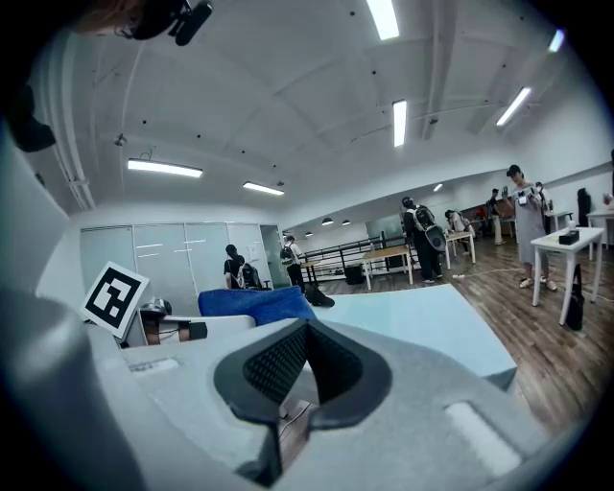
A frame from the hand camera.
how about the cloth seen at (254, 304), is it farther than 0.08 m from the camera
Write 1 for yes and 0 for no.
Answer: 1
